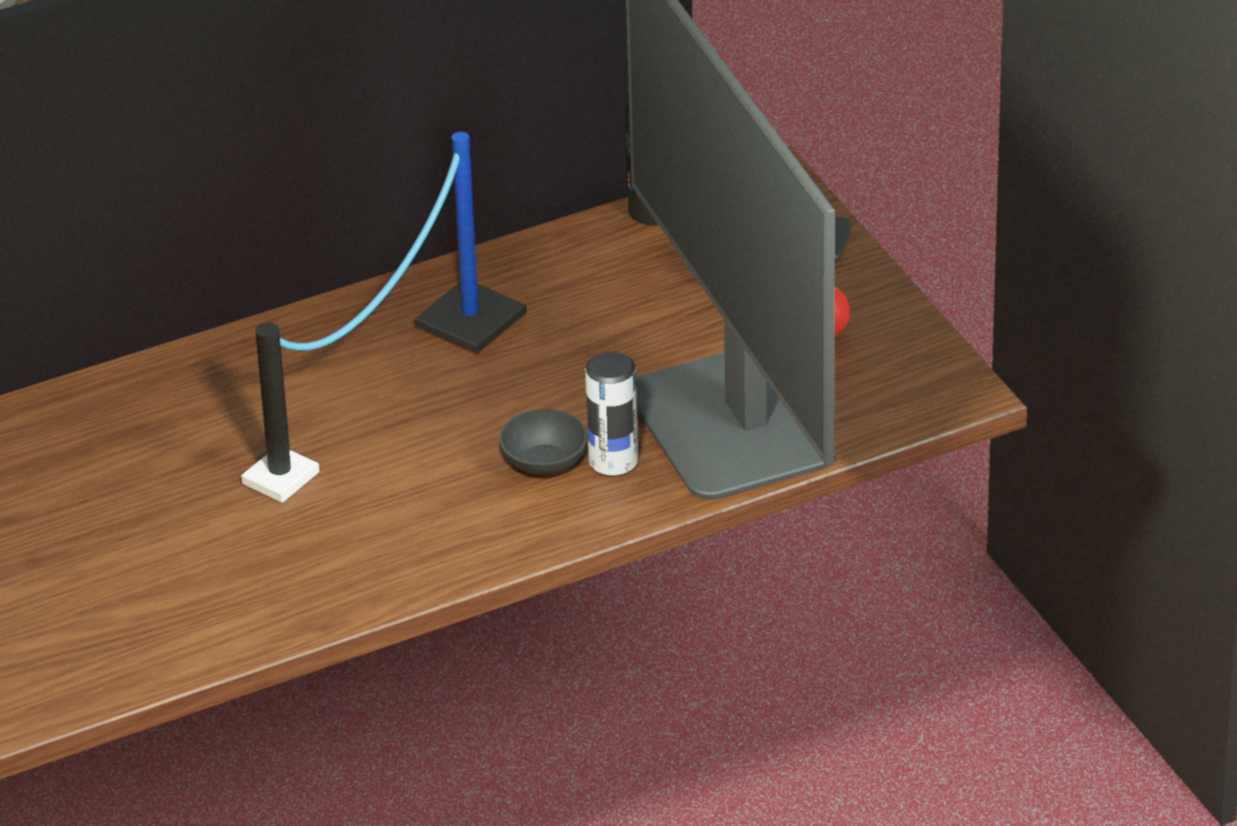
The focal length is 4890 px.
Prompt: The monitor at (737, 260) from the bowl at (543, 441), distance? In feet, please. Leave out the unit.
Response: 1.1

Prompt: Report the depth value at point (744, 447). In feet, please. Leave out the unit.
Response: 17.2

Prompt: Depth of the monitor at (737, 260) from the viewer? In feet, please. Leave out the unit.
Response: 16.8

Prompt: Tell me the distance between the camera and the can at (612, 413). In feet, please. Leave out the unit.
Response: 17.0

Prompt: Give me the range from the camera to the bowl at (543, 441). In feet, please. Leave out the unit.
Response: 17.3

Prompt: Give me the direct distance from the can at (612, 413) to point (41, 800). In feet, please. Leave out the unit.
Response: 3.8

